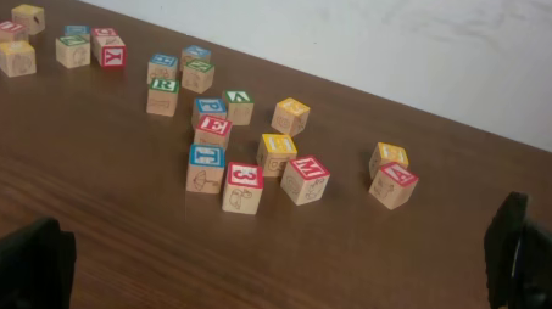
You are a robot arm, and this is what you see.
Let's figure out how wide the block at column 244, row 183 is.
32 millimeters.
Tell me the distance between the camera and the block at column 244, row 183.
330 millimeters.
